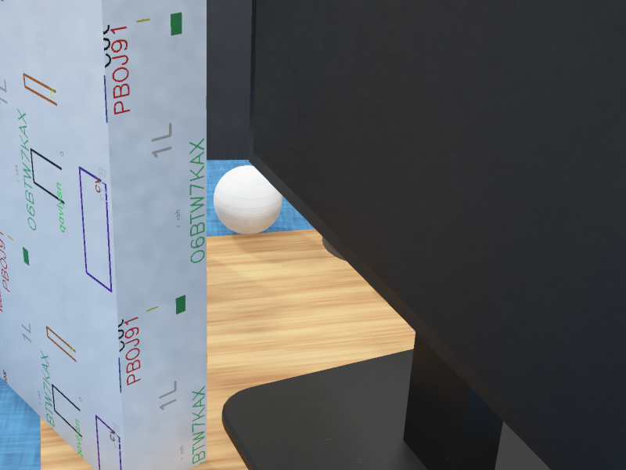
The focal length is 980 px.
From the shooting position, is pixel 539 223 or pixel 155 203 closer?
pixel 539 223

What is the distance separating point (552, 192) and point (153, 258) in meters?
0.196

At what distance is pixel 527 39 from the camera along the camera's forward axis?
39.8cm

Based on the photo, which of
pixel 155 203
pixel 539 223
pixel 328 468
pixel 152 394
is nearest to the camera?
pixel 539 223

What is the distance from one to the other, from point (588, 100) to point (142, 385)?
0.270 m

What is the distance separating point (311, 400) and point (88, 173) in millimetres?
224

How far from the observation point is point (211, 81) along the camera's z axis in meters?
1.104

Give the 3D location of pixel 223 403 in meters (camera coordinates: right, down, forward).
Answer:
(-0.056, 0.106, 0.617)

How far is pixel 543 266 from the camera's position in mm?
412

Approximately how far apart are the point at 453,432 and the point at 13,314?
265 millimetres

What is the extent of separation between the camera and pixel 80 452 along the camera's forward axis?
0.564 metres

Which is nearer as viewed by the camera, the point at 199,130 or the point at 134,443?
the point at 199,130

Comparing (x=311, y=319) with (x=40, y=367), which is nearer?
(x=40, y=367)

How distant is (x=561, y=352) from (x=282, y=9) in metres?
0.304

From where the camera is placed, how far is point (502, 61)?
415mm

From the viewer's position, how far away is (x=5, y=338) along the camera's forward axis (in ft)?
1.975

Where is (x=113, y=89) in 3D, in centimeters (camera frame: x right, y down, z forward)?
(-8.7, -6.3, 42.9)

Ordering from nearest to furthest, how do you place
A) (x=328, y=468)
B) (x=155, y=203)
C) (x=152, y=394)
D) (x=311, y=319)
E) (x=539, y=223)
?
1. (x=539, y=223)
2. (x=155, y=203)
3. (x=152, y=394)
4. (x=328, y=468)
5. (x=311, y=319)

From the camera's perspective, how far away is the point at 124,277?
1.554ft

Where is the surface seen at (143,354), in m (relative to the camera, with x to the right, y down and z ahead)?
(-0.086, 0.061, 0.502)

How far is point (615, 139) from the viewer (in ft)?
1.182

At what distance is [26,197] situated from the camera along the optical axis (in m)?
0.521

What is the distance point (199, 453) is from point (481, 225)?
0.731 feet
